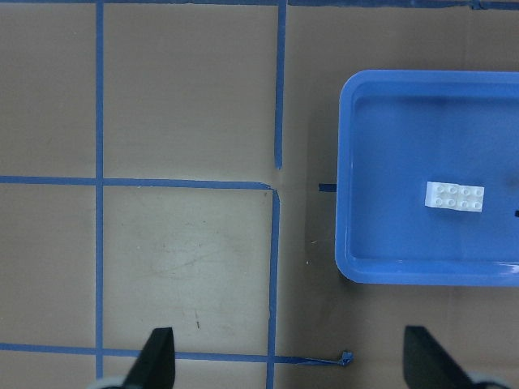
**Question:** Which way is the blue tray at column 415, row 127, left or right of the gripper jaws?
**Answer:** right

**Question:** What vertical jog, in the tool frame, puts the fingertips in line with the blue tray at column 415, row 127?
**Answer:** 0.109 m up

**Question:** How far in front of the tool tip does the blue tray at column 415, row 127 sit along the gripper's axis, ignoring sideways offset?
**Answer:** 0.349 m

